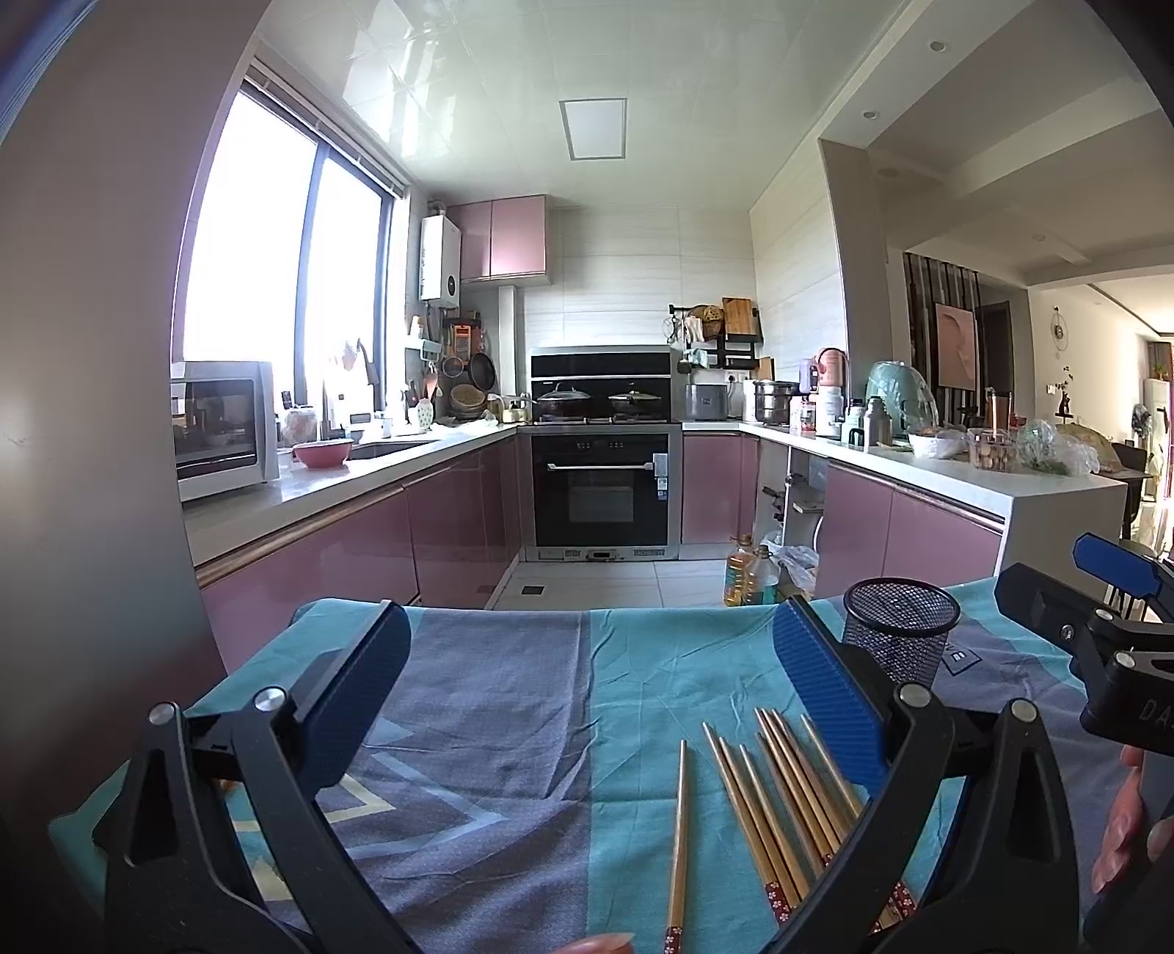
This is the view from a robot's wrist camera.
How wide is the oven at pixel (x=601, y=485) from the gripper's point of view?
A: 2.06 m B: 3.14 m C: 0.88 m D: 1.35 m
C
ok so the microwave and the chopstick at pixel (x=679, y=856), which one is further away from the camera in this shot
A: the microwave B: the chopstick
A
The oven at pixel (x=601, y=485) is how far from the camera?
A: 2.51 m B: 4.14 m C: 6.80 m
A
